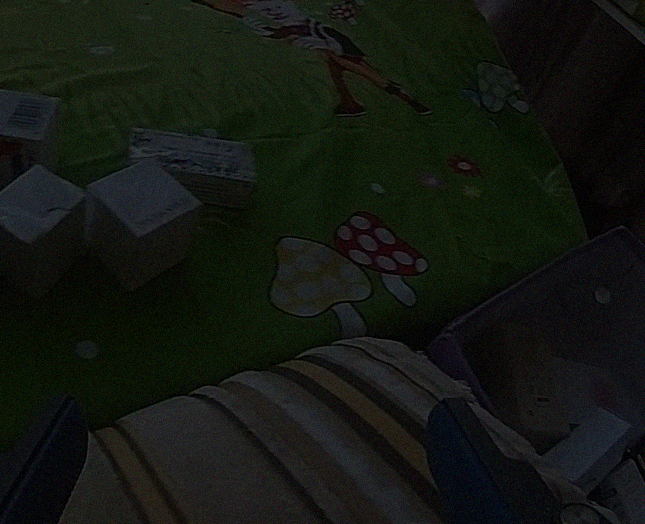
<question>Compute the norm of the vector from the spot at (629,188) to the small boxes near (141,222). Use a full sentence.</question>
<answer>The distance separating the spot at (629,188) and the small boxes near (141,222) is roughly 166.7 centimetres.</answer>
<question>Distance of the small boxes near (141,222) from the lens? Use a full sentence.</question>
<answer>The distance between the lens and the small boxes near (141,222) is 24.0 centimetres.</answer>
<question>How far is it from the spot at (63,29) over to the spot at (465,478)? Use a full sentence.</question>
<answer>The estimated distance from the spot at (465,478) to the spot at (63,29) is 43.9 centimetres.</answer>
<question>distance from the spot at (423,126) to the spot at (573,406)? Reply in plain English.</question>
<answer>Straight-line distance, the spot at (423,126) to the spot at (573,406): 27.1 centimetres.</answer>
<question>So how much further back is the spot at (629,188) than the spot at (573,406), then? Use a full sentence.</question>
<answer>From the camera, the spot at (629,188) is more distant than the spot at (573,406) by 110.6 centimetres.</answer>
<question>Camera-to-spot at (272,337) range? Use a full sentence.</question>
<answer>The distance from the camera to the spot at (272,337) comes out to 27.8 centimetres.</answer>
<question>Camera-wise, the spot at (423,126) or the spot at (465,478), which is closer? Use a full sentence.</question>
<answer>From the camera's viewpoint, the closer of the spot at (423,126) and the spot at (465,478) is the spot at (465,478).</answer>
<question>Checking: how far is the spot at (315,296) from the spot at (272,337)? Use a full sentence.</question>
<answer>The distance separating the spot at (315,296) and the spot at (272,337) is roughly 3.9 centimetres.</answer>
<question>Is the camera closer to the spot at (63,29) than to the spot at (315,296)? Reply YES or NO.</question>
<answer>NO</answer>
